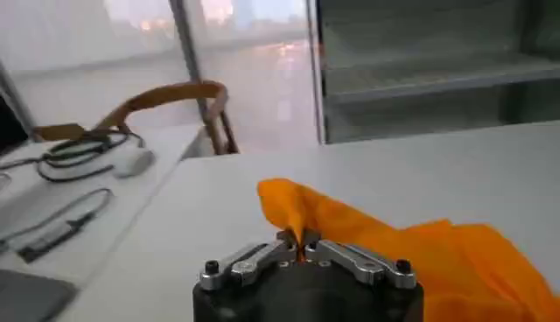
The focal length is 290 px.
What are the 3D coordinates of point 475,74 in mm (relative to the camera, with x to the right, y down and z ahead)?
(741, -342, 1090)

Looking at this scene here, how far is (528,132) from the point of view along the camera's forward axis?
1.734 feet

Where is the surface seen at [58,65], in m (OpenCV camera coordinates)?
(-1.343, -0.599, 1.725)

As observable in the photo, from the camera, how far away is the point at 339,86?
120.0cm

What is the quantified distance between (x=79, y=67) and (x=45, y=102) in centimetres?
37.0

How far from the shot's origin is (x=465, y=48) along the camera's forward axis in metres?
1.340

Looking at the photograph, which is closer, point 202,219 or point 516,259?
point 516,259

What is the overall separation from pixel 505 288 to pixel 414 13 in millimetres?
1350

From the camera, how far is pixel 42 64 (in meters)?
1.725

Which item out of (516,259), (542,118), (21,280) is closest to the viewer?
(516,259)

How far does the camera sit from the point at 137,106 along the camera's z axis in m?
1.530

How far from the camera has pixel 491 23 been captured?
128.6cm

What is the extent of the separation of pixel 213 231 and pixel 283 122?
143.3 centimetres

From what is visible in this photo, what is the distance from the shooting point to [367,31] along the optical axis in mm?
1326

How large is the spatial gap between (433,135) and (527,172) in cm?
17.4

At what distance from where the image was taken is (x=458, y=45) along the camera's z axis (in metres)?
1.335

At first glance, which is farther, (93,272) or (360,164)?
(360,164)

